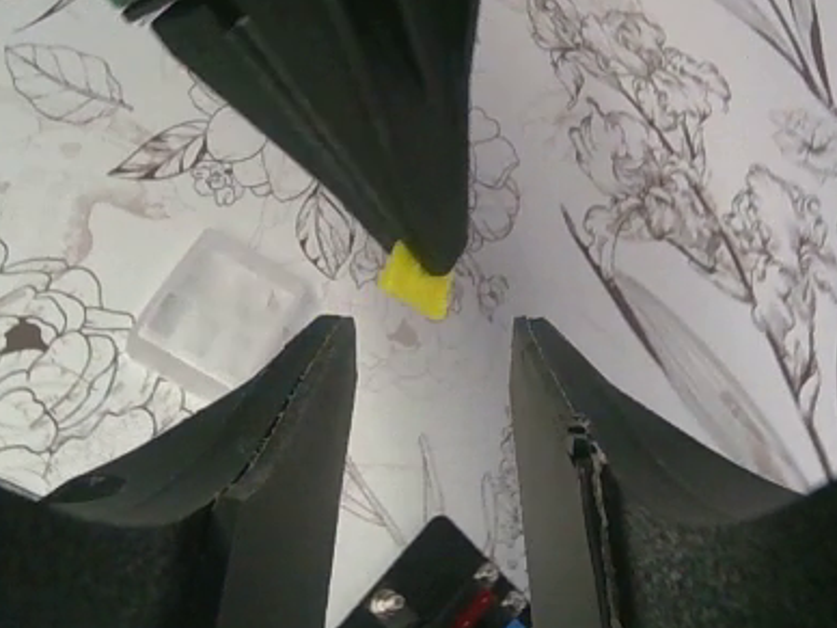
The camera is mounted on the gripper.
How far from the tips of my gripper is the small yellow fuse at column 426, row 292, in millimeters?
about 45 millimeters
